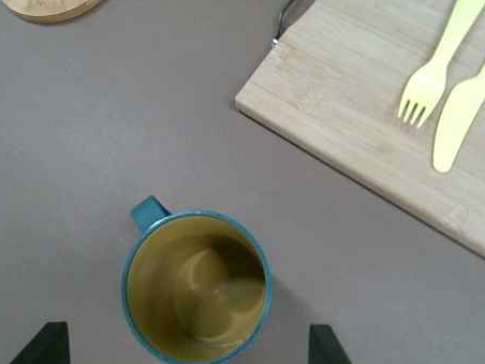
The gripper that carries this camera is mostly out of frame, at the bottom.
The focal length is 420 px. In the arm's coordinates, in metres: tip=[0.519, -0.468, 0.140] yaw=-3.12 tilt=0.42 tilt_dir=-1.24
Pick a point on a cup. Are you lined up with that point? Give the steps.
Cup: pixel (195, 287)
Spot straight below the gripper: (228, 337)
Error right in the image ≈ -0.024 m
Error up in the image ≈ 0.037 m
Image right, in the arm's axes = (cos(yaw), sin(yaw)) = (cos(-3.12), sin(-3.12)) = (-1.000, -0.022)
Image up, in the arm's axes = (-sin(yaw), cos(yaw)) = (0.022, -1.000)
Move = error right · image right + error up · image up = -0.024 · (-1.000, -0.022) + 0.037 · (0.022, -1.000) = (0.025, -0.036) m
Target = tip + move = (0.519, -0.468) + (0.025, -0.036) = (0.544, -0.504) m
Distance to move = √(0.025² + (-0.036)²) = 0.044 m
Lined up (within 0.02 m)? 0.044 ≥ 0.02, so no
